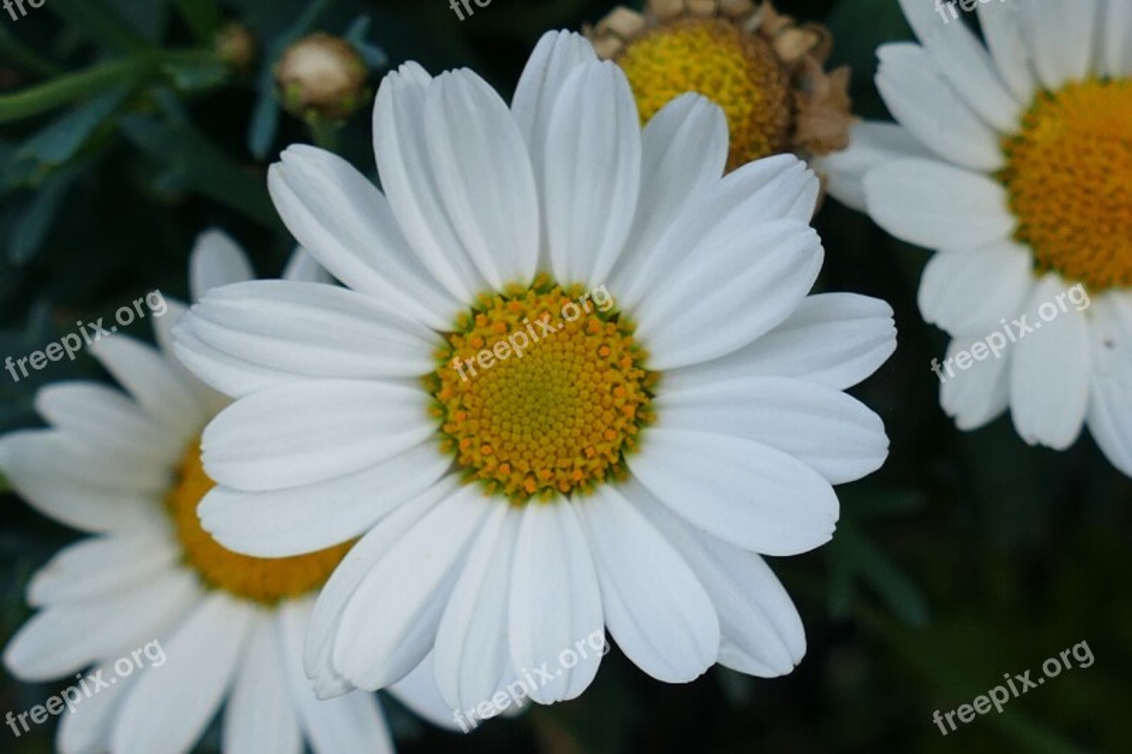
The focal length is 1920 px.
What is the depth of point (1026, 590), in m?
0.222
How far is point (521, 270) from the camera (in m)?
0.159
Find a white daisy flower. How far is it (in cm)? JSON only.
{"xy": [561, 418], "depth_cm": 16.0}
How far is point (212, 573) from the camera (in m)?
0.185
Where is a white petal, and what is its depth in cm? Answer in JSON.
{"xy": [312, 331], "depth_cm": 15.3}
